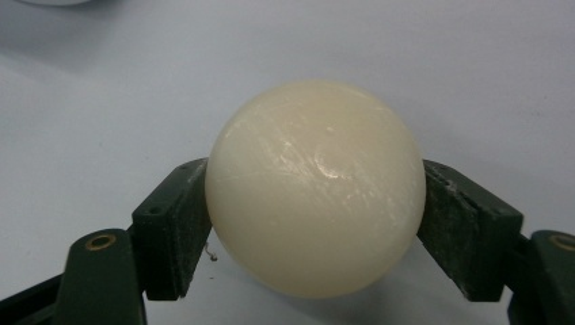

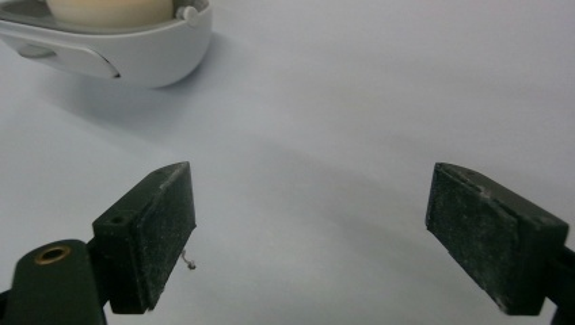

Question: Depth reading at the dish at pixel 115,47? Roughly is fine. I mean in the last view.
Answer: 0.14 m

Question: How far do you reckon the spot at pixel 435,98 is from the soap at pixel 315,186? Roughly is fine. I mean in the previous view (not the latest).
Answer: 0.08 m

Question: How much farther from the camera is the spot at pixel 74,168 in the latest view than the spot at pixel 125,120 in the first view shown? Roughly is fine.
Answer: 0.05 m

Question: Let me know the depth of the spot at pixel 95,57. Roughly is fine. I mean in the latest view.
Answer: 0.14 m

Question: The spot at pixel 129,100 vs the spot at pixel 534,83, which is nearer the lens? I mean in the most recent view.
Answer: the spot at pixel 534,83

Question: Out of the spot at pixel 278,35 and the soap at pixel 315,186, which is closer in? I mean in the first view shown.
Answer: the soap at pixel 315,186

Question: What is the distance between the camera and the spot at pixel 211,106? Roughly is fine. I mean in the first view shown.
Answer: 0.14 m

